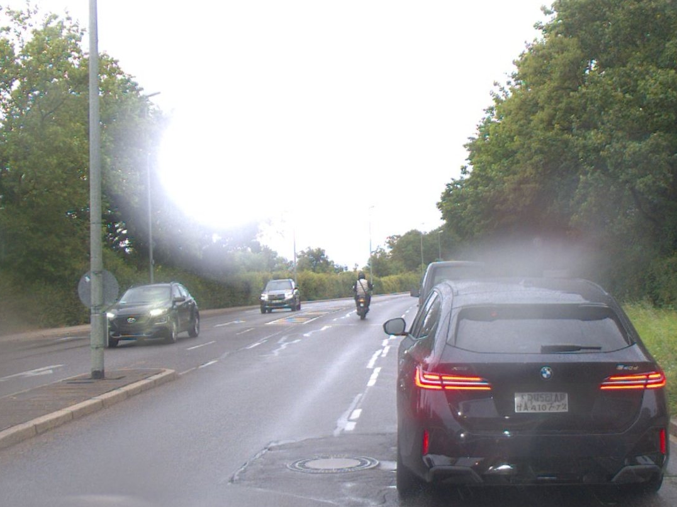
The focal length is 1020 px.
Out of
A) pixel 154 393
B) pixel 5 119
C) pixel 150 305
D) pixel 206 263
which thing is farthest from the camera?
pixel 206 263

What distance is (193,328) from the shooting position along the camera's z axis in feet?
95.5

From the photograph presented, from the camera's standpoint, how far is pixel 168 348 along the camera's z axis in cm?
2403

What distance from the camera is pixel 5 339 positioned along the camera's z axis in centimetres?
3536

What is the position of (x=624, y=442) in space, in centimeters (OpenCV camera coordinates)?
(170, 107, 595)

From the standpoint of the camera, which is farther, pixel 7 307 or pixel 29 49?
pixel 29 49

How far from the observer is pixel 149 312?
26.9 metres

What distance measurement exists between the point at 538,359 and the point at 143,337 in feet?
71.0

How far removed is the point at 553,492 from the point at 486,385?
72 centimetres

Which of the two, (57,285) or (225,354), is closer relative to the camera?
(225,354)

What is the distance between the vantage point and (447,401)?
6.11 m

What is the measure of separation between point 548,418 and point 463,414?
509 mm

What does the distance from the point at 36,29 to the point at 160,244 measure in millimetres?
12351

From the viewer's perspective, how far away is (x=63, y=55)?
42.5m

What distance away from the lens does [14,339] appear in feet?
115

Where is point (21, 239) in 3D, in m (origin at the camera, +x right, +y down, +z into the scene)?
(-12.53, -0.54, 41.14)

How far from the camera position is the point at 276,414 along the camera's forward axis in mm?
11526

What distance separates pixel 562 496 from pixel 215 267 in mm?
70699

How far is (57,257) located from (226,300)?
2617 cm

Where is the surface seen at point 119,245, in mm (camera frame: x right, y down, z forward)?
(-11905, -420, 56228)

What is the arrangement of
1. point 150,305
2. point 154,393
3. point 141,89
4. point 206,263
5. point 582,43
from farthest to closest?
point 206,263 > point 141,89 > point 582,43 > point 150,305 > point 154,393

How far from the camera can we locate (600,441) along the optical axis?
19.7 ft

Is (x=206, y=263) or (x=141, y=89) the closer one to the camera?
(x=141, y=89)
